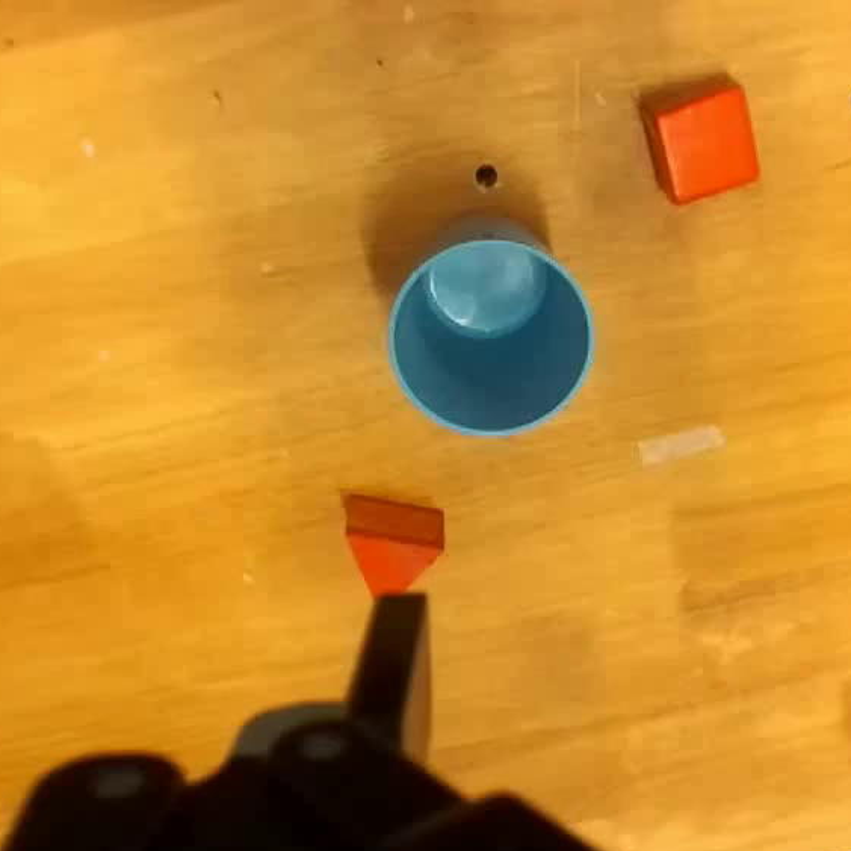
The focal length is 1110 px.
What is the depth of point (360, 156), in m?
0.491
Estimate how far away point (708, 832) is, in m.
0.700
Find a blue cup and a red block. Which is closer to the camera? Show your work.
Blue cup: at (490, 337), depth ≈ 52.2 cm
Red block: at (705, 164), depth ≈ 46.5 cm
Depths: 46.5 < 52.2
Closer to the camera: red block
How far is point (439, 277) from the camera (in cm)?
51.0
